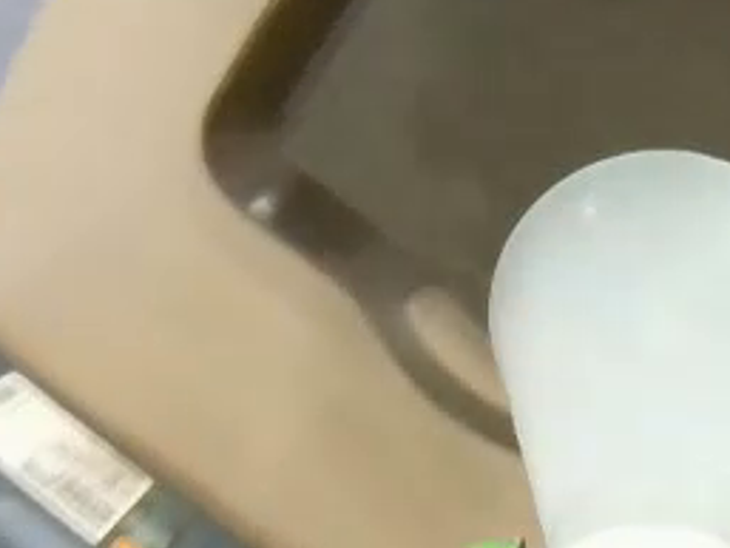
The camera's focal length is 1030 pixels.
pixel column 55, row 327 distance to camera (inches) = 18
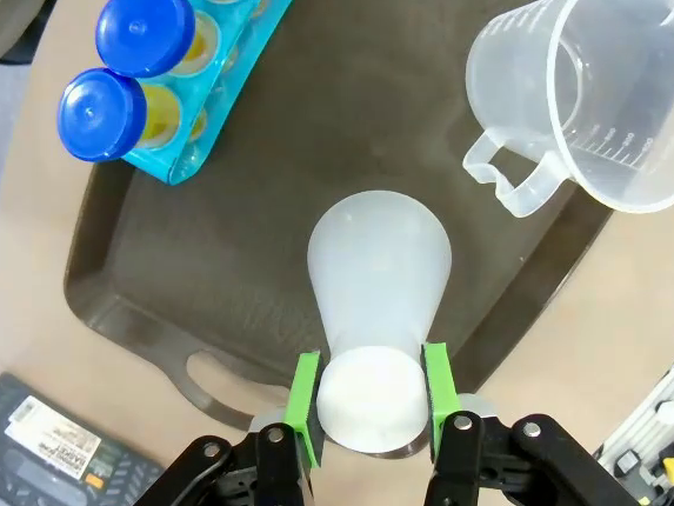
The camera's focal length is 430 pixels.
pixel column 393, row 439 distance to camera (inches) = 5
